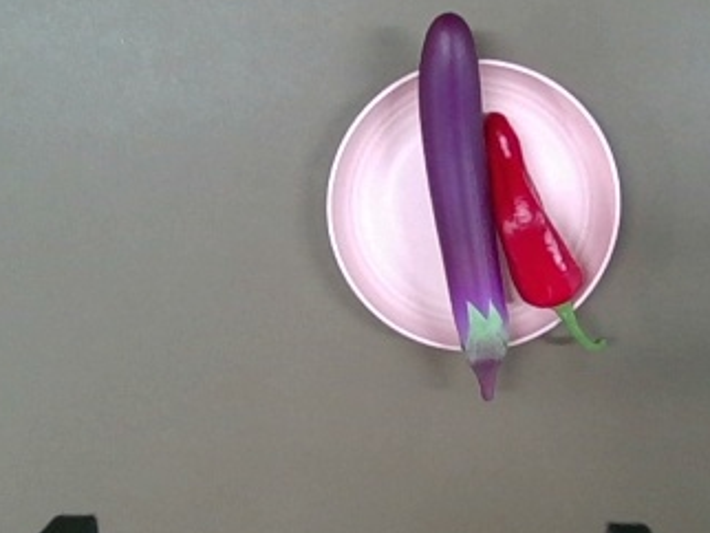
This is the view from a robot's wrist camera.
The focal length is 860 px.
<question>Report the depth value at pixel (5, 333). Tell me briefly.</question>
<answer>Pixel (5, 333) has a depth from the camera of 630 millimeters.</answer>
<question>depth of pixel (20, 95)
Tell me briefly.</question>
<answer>The z-distance from the camera to pixel (20, 95) is 600 millimeters.</answer>
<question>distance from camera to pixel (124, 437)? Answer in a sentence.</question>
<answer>As far as I can tell, pixel (124, 437) is 639 millimeters from the camera.</answer>
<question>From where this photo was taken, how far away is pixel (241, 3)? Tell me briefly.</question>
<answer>From the lens, pixel (241, 3) is about 583 millimeters away.</answer>
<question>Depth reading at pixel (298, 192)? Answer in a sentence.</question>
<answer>From where the picture was taken, pixel (298, 192) is about 602 millimeters away.</answer>
